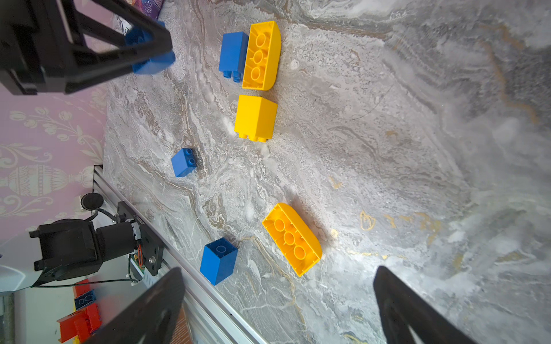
The yellow lego at <293, 237> less wide than 2 inches?
Answer:
yes
what is distance of the yellow lego at <293, 237> to the camera
Use a full sentence.
Answer:
Seen from the camera, the yellow lego at <293, 237> lies at a depth of 7.7 inches.
